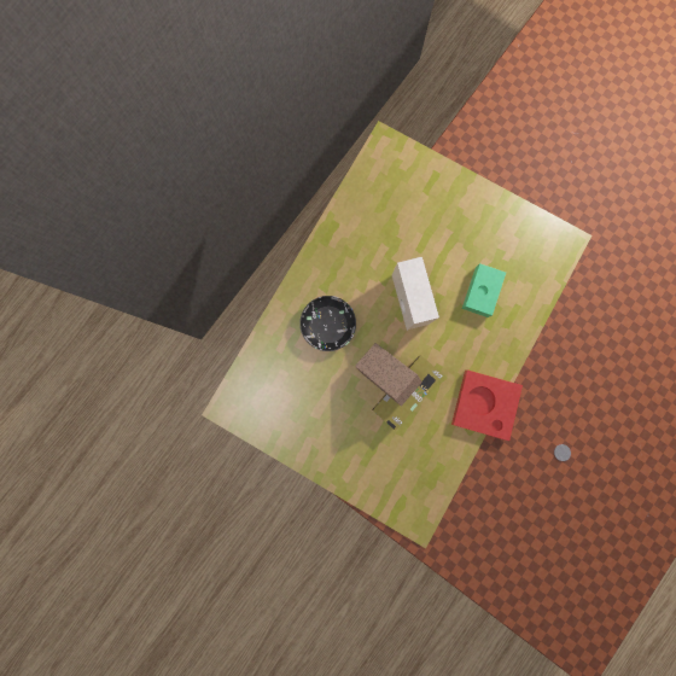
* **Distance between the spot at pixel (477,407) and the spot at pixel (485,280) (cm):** 19.2
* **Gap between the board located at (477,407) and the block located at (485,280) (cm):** 8.8
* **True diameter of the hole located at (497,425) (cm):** 1.7
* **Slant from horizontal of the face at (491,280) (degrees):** 1
